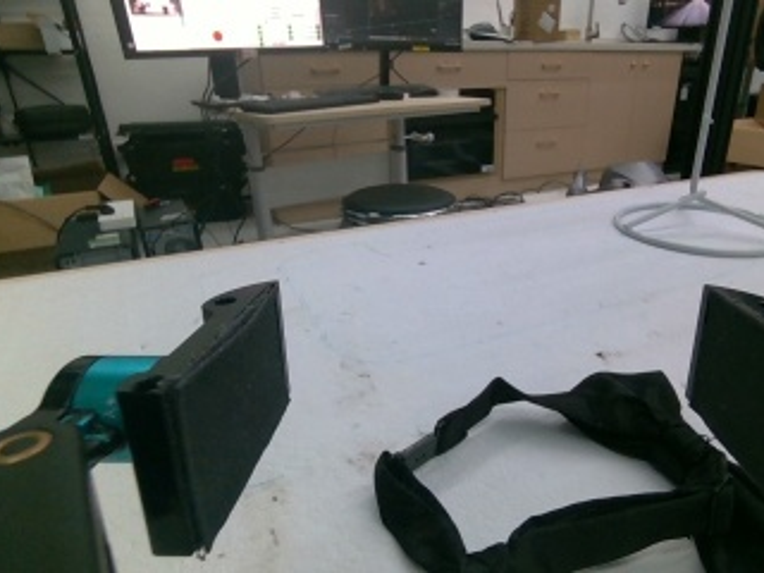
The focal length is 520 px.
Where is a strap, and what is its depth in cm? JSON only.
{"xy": [621, 407], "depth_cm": 19.2}
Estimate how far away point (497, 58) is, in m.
2.775
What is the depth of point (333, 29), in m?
1.805
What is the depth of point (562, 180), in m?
3.269
